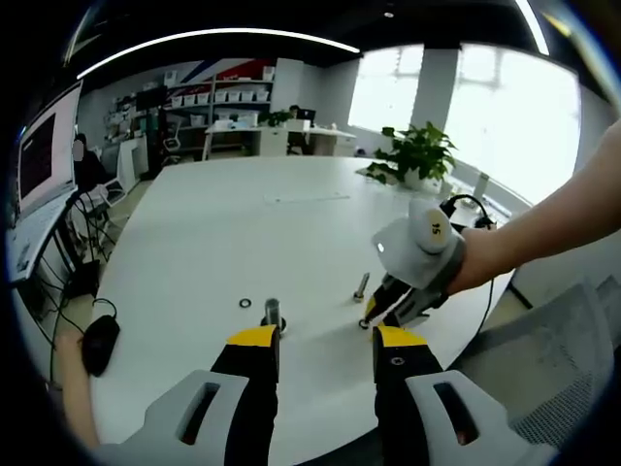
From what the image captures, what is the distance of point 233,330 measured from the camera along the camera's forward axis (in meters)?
0.253

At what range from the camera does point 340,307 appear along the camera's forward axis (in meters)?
0.320

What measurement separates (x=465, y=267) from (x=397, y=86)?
384.6 cm

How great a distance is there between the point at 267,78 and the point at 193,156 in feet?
8.724

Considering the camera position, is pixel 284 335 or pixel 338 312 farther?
pixel 338 312

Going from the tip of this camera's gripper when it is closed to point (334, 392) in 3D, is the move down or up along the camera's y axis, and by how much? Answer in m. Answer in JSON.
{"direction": "down", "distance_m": 0.145}

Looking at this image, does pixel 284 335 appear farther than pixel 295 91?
No

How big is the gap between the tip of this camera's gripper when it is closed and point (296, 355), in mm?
164

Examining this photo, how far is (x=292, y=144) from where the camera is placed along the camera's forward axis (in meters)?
3.368

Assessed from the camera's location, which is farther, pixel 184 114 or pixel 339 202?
pixel 184 114

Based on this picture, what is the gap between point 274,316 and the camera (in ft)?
0.762

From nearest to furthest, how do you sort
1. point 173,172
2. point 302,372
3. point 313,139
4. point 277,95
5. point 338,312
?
1. point 302,372
2. point 338,312
3. point 173,172
4. point 313,139
5. point 277,95

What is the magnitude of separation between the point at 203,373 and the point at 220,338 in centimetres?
22.7

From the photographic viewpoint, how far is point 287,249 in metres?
0.423

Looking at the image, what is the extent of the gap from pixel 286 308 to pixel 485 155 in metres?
2.706

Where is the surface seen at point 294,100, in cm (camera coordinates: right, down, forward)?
(-76.0, -356.5, 455.8)

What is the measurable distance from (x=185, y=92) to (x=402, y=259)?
19.466ft

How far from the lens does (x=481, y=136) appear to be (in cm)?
172.8

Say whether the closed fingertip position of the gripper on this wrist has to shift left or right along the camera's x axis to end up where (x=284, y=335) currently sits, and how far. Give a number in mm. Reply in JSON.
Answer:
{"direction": "left", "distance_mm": 52}

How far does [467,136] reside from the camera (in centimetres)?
191.2

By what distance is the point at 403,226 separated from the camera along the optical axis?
0.187 metres

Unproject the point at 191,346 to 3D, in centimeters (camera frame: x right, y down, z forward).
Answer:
(-18.4, 15.4, 21.3)

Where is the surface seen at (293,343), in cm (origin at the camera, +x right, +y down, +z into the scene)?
(-4.1, 14.9, 25.6)

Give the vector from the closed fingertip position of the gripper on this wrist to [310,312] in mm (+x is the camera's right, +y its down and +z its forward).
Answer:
(-18, 69, 181)

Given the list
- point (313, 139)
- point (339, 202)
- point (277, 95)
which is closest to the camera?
point (339, 202)

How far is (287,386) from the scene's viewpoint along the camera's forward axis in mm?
201

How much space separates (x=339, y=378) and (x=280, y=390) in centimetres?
7.7
